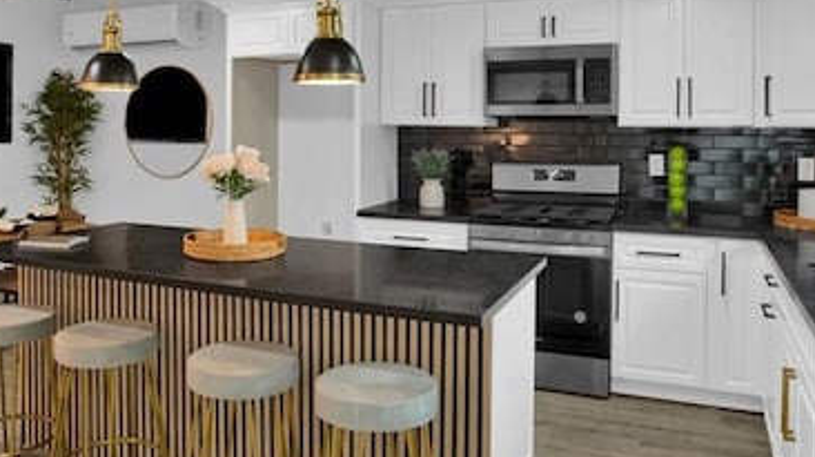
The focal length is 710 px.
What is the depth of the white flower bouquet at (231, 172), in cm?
276.8
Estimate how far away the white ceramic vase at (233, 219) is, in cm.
279.7
